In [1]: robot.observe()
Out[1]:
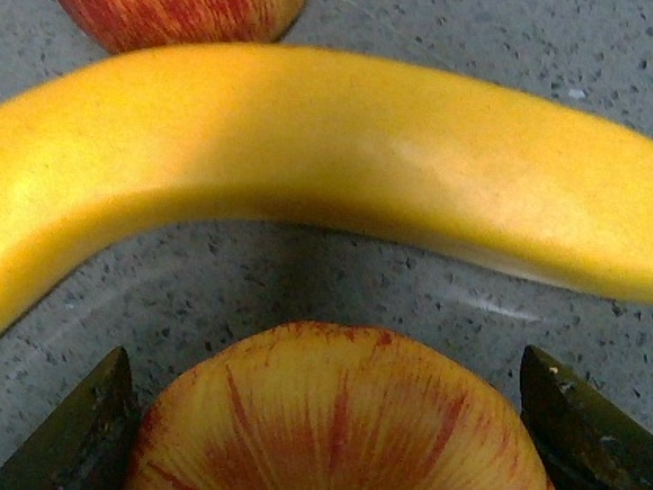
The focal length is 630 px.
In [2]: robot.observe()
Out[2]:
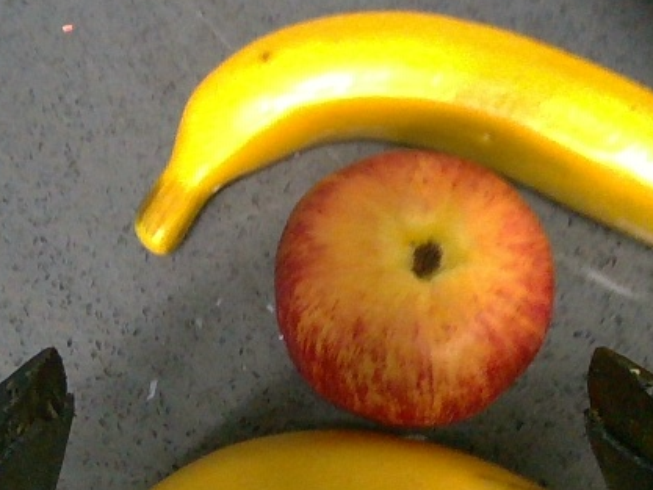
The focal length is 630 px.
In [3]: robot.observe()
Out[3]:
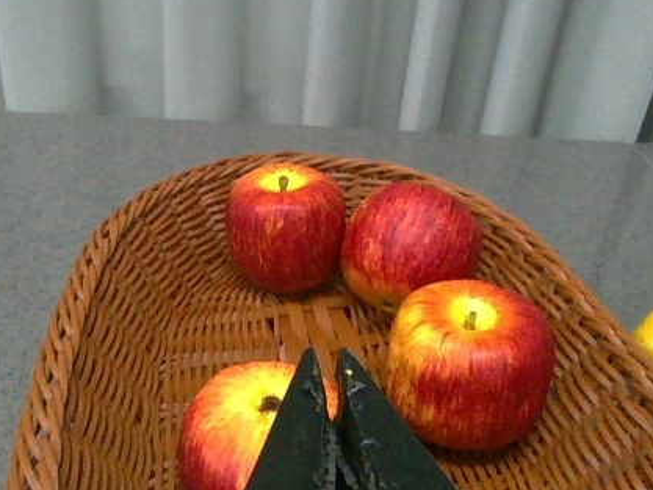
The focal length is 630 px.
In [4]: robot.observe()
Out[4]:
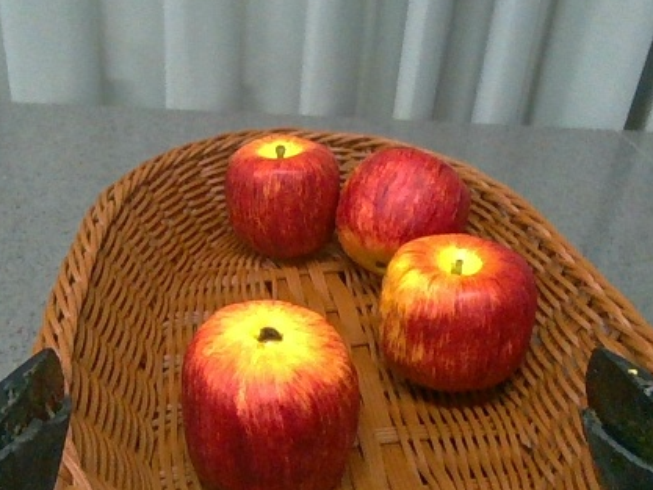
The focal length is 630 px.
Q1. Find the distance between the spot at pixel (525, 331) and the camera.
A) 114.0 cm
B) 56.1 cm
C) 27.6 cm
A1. C)

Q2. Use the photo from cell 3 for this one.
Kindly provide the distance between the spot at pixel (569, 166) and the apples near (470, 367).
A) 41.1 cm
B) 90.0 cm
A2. A)

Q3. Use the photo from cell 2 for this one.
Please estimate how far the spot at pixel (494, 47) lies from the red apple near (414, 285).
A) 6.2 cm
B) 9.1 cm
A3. B)

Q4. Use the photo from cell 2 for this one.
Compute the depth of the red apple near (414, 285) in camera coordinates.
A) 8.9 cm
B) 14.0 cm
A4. B)

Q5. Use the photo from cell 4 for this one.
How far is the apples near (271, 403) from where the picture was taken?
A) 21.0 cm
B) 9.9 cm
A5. A)

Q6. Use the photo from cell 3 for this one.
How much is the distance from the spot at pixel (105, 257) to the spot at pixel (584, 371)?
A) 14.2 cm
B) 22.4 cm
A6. B)

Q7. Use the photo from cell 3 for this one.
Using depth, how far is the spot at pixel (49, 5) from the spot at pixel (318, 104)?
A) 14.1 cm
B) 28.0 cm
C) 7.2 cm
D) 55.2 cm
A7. B)

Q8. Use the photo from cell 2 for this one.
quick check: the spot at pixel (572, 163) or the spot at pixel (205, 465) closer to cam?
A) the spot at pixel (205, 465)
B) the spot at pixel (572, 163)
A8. A)

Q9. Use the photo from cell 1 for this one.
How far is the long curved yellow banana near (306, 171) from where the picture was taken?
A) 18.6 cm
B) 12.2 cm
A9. B)

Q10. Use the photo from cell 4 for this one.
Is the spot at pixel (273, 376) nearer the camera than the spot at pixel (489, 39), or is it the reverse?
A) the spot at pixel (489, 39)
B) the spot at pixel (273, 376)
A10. B)

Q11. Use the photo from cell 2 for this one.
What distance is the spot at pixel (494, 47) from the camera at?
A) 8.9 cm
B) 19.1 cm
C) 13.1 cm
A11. B)

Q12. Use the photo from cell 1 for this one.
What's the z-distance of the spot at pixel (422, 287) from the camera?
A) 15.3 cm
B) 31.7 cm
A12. A)

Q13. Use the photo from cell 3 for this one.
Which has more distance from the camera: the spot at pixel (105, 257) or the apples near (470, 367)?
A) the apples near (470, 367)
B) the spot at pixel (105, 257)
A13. B)

